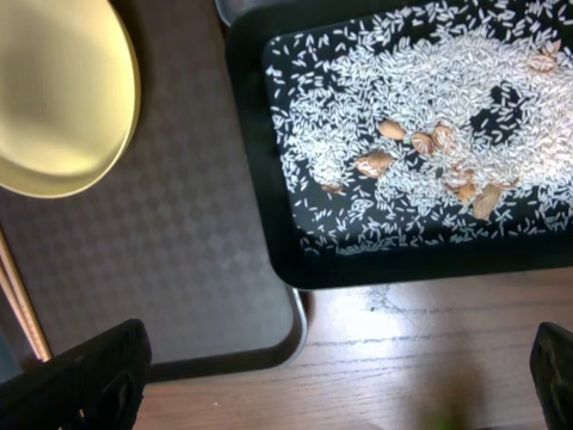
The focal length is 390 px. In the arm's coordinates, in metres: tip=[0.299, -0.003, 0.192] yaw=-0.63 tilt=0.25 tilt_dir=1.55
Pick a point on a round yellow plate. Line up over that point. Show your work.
Round yellow plate: at (48, 78)
Going straight down, the gripper lands at: (375, 200)
Error right in the image: about -0.262 m
Error up in the image: about 0.091 m
Image right, in the arm's axes = (cos(yaw), sin(yaw)) = (cos(-0.63), sin(-0.63)) = (0.808, -0.589)
Image up, in the arm's axes = (-sin(yaw), cos(yaw)) = (0.589, 0.808)
Move = error right * image right + error up * image up = -0.262 * (0.808, -0.589) + 0.091 * (0.589, 0.808) = (-0.158, 0.228) m
New position = tip + move = (0.299, -0.003) + (-0.158, 0.228) = (0.141, 0.225) m
Length of the move = sqrt((-0.158)^2 + 0.228^2) = 0.277 m
Lined up already (within 0.02 m)? 0.277 >= 0.02, so no
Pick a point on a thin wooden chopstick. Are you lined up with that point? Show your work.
Thin wooden chopstick: at (35, 336)
Going straight down, the gripper lands at: (375, 200)
Error right in the image: about -0.327 m
Error up in the image: about -0.147 m
Image right, in the arm's axes = (cos(yaw), sin(yaw)) = (cos(-0.63), sin(-0.63)) = (0.808, -0.589)
Image up, in the arm's axes = (-sin(yaw), cos(yaw)) = (0.589, 0.808)
Move = error right * image right + error up * image up = -0.327 * (0.808, -0.589) + (-0.147) * (0.589, 0.808) = (-0.351, 0.074) m
New position = tip + move = (0.299, -0.003) + (-0.351, 0.074) = (-0.052, 0.071) m
Length of the move = sqrt((-0.351)^2 + 0.074^2) = 0.359 m
Lined up (within 0.02 m)? 0.359 >= 0.02, so no
